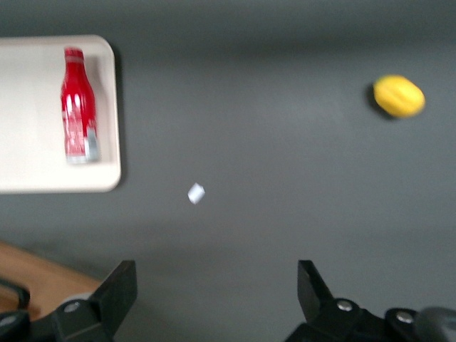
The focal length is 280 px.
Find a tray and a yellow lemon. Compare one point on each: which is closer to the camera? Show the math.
Tray: pixel (33, 167), depth: about 50.4 cm
Yellow lemon: pixel (402, 100), depth: about 44.8 cm
Comparison: 44.8 < 50.4
Answer: yellow lemon
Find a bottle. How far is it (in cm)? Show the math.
Pixel: (76, 96)
Opposite edges: (73, 47), (83, 162)
Apparent span = sqrt((83 - 73)^2 + (162 - 47)^2) = 115 px
Actual span: about 19.7 cm
Distance from the camera = focal length * actual span / apparent span = 280 * 19.7 / 115 = 48.0 cm
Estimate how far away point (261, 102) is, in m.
0.49
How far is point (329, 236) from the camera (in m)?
0.51
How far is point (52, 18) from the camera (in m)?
0.49
